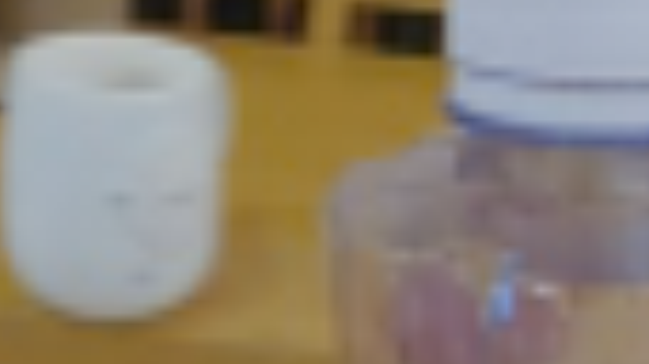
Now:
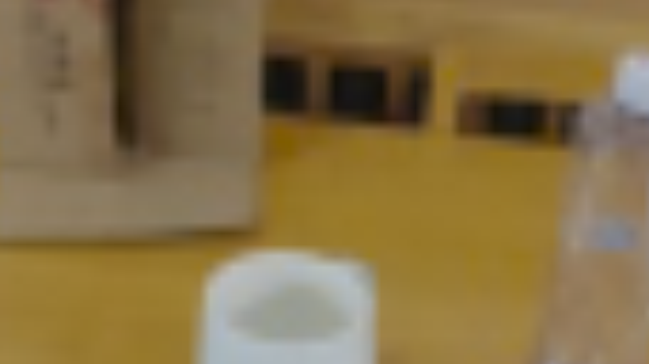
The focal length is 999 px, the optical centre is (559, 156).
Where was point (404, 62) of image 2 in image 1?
out of view
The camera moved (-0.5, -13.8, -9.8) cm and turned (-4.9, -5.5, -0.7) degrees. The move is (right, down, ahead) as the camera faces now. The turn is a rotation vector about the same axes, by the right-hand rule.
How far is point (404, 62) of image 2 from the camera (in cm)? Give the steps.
In image 1: out of view, so can't triangulate
Depth by eye ≈ 91.6 cm
